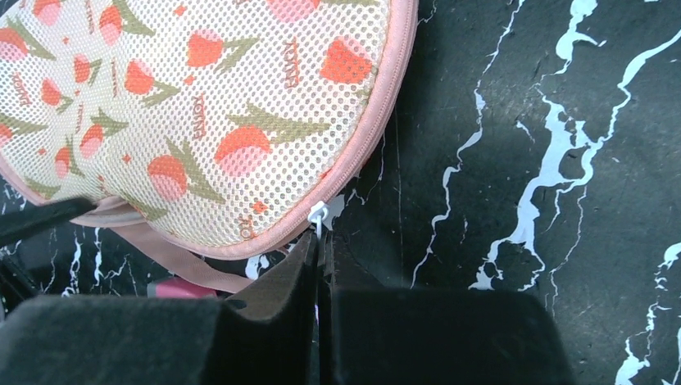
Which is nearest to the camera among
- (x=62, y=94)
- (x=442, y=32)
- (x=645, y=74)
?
(x=645, y=74)

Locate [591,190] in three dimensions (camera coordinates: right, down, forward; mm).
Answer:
(103, -1, 145)

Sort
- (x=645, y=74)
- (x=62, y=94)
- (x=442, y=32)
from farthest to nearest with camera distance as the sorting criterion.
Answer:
1. (x=62, y=94)
2. (x=442, y=32)
3. (x=645, y=74)

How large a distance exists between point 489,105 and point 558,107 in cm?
2.7

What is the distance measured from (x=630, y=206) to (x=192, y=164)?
186 mm

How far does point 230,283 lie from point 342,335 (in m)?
0.22

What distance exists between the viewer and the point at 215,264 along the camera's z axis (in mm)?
248

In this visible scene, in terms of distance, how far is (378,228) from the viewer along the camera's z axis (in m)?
0.19

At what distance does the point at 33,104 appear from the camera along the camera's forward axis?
21.3 centimetres

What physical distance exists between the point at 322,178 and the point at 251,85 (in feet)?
0.18

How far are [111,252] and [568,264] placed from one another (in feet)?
1.10

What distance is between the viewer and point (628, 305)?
0.14 m

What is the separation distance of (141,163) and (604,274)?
0.718ft

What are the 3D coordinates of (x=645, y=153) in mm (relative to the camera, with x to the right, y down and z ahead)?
(117, -15, 136)

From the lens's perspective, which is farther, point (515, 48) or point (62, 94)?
point (62, 94)

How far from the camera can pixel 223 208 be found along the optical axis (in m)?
0.16

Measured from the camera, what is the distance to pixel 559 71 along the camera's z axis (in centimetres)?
14.6

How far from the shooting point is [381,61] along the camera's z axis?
13.0 cm

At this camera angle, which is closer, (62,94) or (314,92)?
(314,92)

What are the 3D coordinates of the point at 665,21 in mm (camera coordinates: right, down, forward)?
(118, -62, 130)

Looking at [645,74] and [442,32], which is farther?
[442,32]

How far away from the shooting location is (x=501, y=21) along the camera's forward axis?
0.15 m

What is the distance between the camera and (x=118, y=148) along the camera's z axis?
0.19m
